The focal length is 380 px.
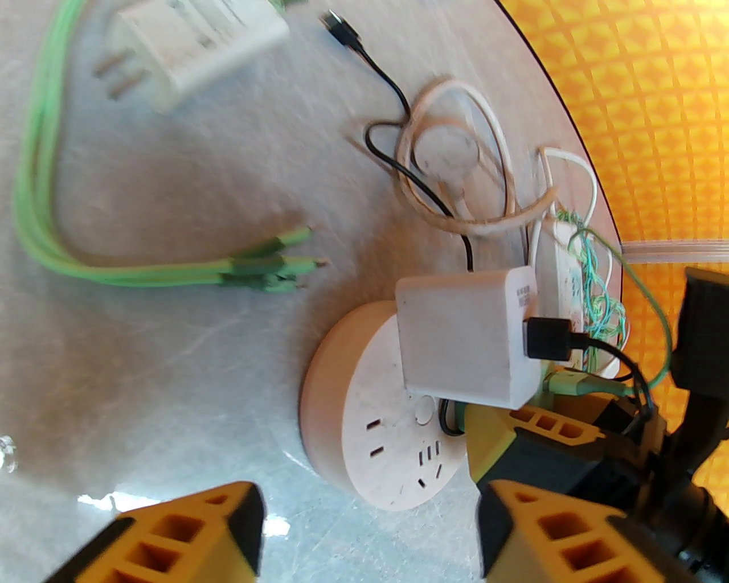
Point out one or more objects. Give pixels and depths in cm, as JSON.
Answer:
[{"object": "plug", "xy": [464, 335], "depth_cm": 12.7}, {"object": "round socket", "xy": [376, 438], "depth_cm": 14.4}]

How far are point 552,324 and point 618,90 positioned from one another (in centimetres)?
56.4

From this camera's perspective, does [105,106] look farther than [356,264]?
No

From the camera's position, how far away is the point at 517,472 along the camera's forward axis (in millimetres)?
131

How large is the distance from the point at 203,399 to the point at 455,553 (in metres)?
0.247

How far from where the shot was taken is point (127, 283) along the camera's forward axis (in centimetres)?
10.6

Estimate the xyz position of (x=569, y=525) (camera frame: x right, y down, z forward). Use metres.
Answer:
(0.047, 0.050, 0.064)

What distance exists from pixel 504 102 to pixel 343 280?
265 mm

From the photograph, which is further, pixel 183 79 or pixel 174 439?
pixel 174 439

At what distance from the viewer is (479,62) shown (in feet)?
0.904

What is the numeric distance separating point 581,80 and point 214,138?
572 millimetres

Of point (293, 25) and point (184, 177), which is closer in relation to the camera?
point (184, 177)

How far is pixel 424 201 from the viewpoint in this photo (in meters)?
0.206

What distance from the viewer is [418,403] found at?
6.27 inches

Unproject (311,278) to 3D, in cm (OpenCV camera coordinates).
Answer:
(-2.0, -1.1, 16.2)

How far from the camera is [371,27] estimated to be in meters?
0.185

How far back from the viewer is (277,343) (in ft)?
0.494

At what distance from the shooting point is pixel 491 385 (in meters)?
0.123
